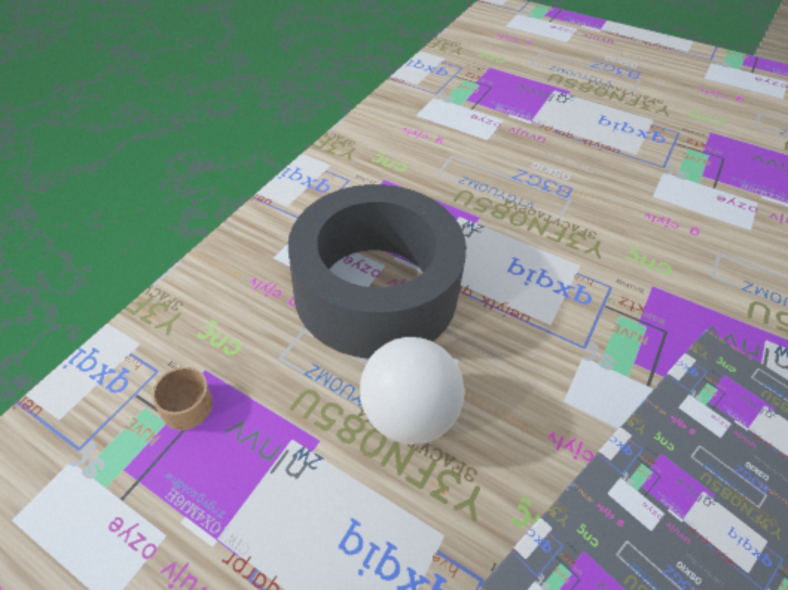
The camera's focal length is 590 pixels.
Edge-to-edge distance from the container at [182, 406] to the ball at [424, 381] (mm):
88
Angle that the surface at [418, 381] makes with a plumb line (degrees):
68
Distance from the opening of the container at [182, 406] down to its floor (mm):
16
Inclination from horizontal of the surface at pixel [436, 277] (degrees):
0
